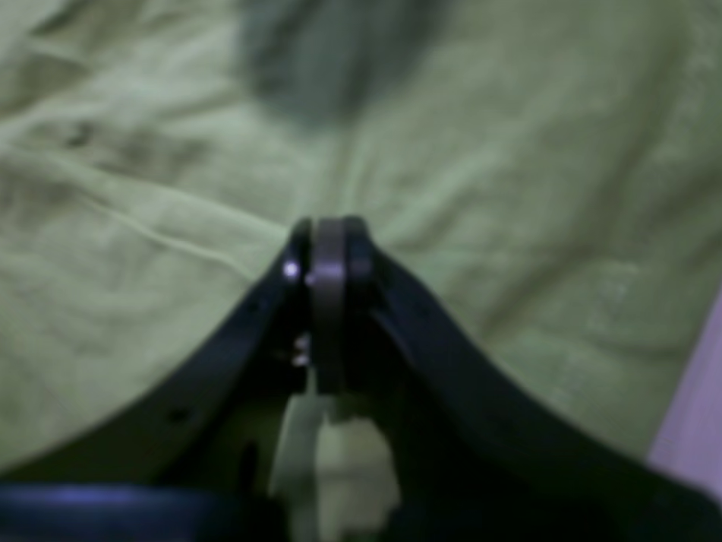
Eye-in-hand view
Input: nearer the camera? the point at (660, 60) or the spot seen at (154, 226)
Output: Measured from the camera, the closer of the point at (660, 60) and the spot seen at (154, 226) is the point at (660, 60).
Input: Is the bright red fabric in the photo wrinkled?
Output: The fabric is wrinkled, but it is green, not red.
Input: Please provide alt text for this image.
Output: A dark robotic gripper is positioned over a wrinkled, pale green fabric.
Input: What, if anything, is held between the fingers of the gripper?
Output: Nothing clearly visible.
